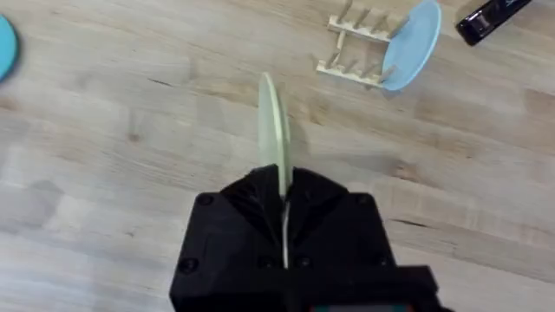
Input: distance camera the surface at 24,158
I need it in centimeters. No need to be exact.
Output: Approximately 42 cm.
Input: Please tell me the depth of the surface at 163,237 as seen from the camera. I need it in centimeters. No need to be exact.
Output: Approximately 43 cm.
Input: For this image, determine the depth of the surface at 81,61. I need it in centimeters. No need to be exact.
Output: Approximately 44 cm.
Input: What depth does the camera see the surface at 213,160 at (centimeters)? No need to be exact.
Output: Approximately 44 cm.
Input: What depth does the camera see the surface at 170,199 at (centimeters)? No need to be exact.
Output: Approximately 43 cm.
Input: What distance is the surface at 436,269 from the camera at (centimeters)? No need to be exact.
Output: Approximately 45 cm.
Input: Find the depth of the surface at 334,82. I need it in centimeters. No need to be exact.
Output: Approximately 46 cm.
